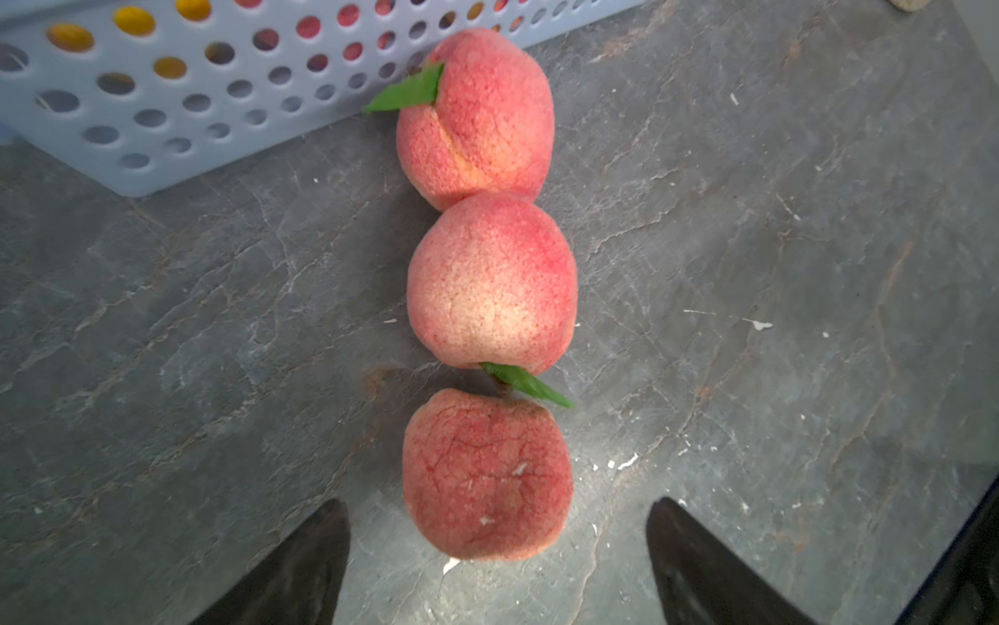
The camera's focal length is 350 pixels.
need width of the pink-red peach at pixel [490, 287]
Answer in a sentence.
The real-world width of the pink-red peach at pixel [490, 287] is close to 5.9 cm.
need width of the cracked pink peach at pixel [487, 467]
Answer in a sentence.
The real-world width of the cracked pink peach at pixel [487, 467] is close to 6.3 cm.
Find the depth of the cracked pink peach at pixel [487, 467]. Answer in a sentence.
The cracked pink peach at pixel [487, 467] appears at a camera distance of 12.1 cm.
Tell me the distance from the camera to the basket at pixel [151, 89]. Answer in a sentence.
The photo places the basket at pixel [151, 89] at a depth of 10.9 cm.
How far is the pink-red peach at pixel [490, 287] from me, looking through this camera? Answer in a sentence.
By my estimate, the pink-red peach at pixel [490, 287] is 10.7 cm from the camera.
